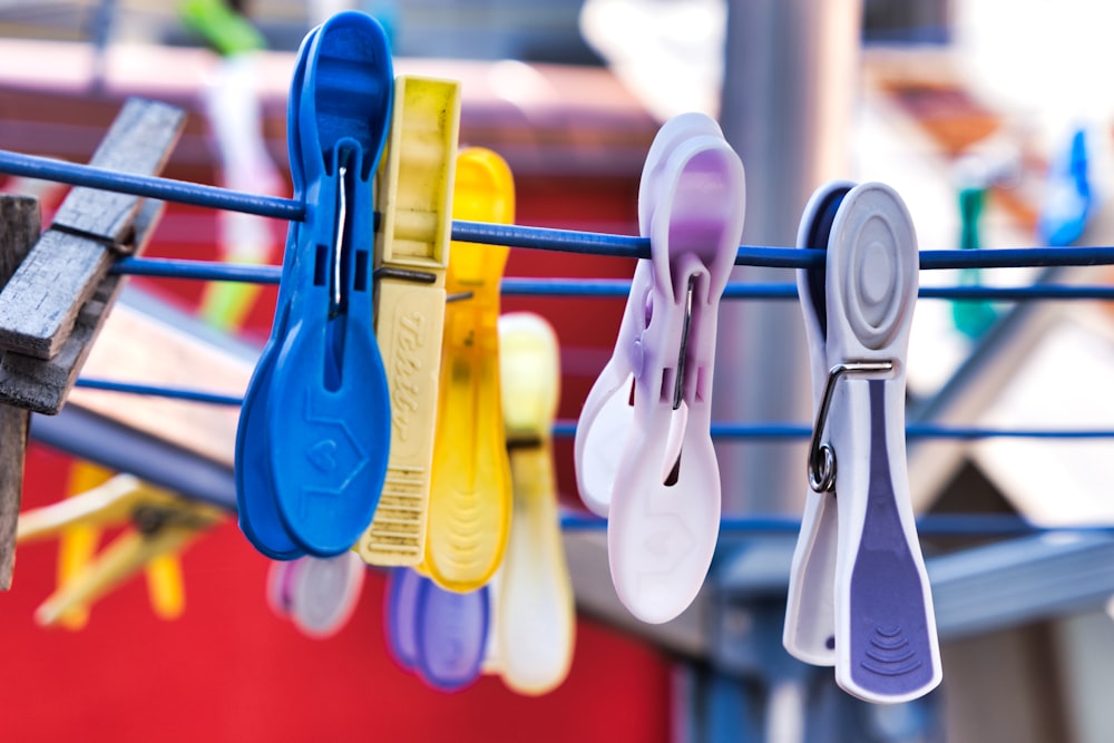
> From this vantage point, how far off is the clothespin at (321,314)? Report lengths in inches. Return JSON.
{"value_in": 10.1}
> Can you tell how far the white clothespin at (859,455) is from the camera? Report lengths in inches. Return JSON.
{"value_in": 10.7}
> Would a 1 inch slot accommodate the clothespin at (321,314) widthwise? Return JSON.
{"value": true}
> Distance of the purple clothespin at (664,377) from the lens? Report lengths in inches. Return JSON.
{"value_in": 10.6}
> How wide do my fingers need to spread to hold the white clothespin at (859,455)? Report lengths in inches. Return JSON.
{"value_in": 0.6}
